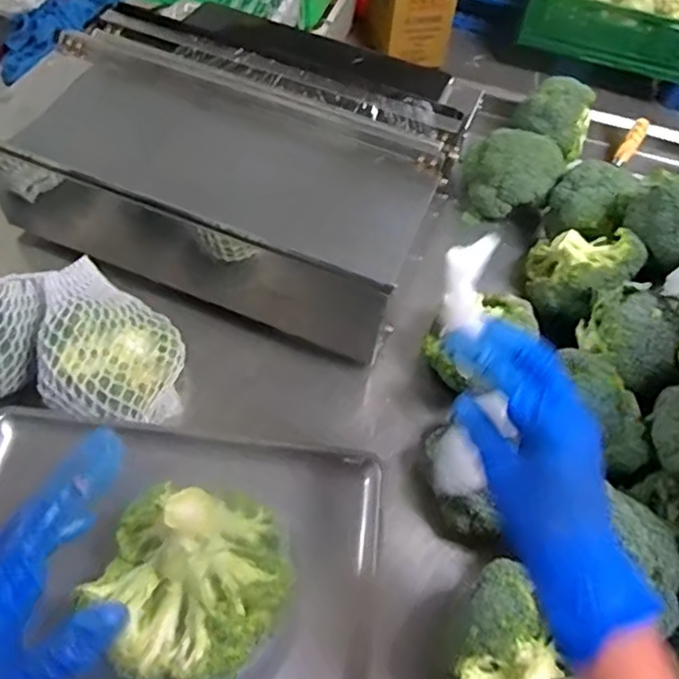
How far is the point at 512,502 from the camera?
0.379 metres

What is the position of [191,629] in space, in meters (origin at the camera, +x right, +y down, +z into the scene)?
(-0.093, 0.180, 0.432)

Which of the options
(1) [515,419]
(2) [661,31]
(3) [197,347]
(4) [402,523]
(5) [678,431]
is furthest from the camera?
(2) [661,31]

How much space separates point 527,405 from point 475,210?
572 mm

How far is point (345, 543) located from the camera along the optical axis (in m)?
0.545

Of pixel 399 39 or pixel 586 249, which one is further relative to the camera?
pixel 399 39

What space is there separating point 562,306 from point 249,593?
494mm

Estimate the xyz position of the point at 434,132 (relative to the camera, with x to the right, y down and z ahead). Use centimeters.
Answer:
(11.1, -24.1, 73.3)

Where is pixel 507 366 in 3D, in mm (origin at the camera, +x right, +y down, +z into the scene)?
(101, 15, 394)

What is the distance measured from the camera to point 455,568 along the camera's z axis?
64.9cm

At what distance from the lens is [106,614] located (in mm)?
321

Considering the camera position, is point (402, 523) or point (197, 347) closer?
point (402, 523)

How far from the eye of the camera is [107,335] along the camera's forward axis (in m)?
0.633

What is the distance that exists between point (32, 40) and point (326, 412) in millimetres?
759

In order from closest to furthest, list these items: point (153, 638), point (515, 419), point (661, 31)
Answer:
point (515, 419), point (153, 638), point (661, 31)

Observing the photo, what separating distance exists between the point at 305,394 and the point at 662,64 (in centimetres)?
205.3

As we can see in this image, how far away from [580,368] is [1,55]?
958mm

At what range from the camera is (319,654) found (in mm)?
504

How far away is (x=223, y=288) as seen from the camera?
2.767 feet

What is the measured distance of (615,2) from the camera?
2084 mm

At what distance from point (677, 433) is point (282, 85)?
0.557 metres

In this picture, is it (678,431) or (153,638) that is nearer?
(153,638)

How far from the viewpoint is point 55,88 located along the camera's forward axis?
73.3 cm
